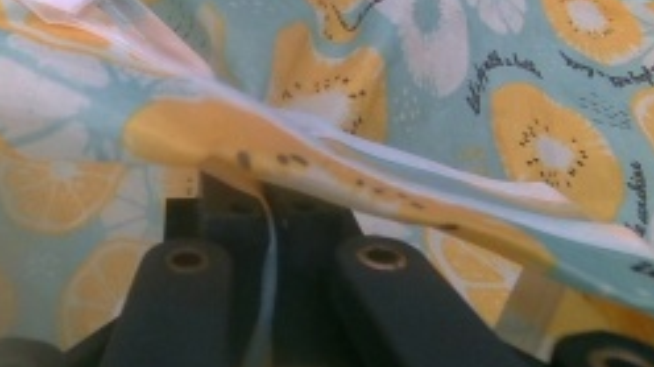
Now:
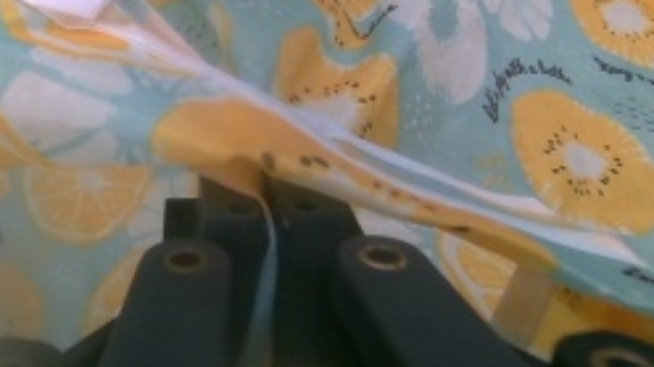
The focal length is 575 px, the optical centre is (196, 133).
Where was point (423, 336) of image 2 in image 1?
on the gripper
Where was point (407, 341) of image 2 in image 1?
on the gripper
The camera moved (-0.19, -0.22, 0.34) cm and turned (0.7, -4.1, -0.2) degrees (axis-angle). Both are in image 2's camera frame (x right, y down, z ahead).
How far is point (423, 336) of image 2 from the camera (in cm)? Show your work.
In image 1: it moves with the camera, so can't triangulate
Estimated depth ≈ 6.0 cm
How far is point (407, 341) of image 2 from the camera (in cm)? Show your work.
In image 1: it moves with the camera, so can't triangulate
Estimated depth ≈ 5.9 cm
